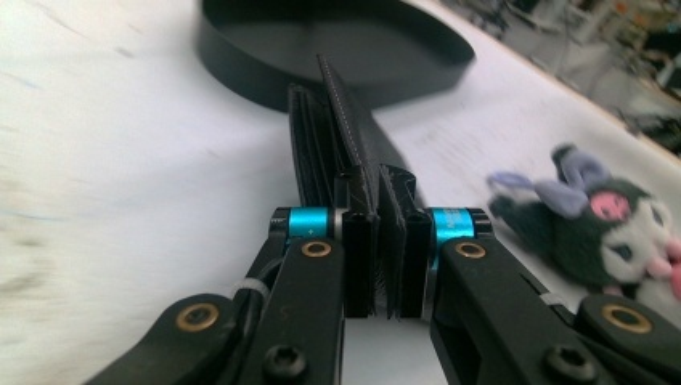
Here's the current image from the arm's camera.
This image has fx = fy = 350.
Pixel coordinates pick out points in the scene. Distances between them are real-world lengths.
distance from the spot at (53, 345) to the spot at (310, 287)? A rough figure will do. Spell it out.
ten centimetres

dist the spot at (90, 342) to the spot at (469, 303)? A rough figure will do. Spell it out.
twelve centimetres

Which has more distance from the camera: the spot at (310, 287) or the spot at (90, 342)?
the spot at (90, 342)

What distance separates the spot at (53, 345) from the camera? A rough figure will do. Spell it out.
eleven centimetres

